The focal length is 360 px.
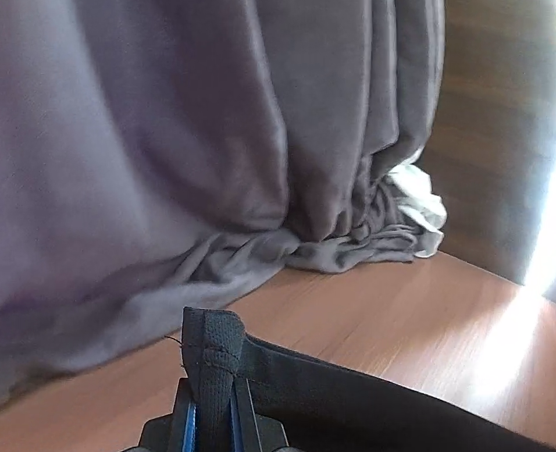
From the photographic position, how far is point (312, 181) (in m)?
0.420

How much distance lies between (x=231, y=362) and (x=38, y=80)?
0.545ft

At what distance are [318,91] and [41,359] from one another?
359 millimetres

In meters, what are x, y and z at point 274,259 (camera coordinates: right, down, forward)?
(-0.005, 0.042, 0.460)

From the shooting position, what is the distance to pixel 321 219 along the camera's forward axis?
18.12 inches

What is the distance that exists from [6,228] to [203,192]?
222 millimetres

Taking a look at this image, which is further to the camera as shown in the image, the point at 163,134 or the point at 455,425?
the point at 163,134

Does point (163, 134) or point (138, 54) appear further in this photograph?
point (163, 134)

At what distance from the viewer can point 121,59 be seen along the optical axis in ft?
0.796

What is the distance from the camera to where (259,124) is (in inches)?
12.53

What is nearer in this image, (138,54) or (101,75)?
(101,75)

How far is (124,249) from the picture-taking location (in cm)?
26.1

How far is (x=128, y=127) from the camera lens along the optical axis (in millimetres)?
279

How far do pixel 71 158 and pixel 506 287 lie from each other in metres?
0.643

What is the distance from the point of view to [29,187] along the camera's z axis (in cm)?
16.0

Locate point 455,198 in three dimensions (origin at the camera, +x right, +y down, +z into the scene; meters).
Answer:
(0.322, -0.063, 0.594)

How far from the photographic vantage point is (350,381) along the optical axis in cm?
13.7

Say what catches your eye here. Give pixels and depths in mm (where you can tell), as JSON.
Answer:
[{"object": "dark wood panel", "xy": [506, 106]}, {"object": "grey curtain", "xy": [99, 106], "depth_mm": 207}, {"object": "band", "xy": [390, 431]}]
